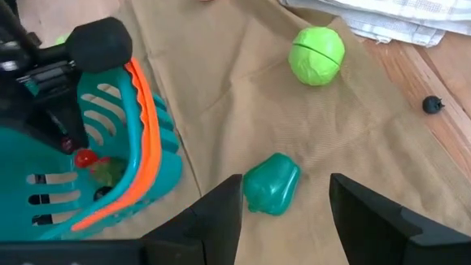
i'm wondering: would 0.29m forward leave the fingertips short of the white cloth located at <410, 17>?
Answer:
Nope.
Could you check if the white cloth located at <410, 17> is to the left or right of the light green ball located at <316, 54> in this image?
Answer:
Right.
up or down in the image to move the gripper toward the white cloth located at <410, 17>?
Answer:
Up.
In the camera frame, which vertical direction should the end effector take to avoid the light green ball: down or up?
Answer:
Down.
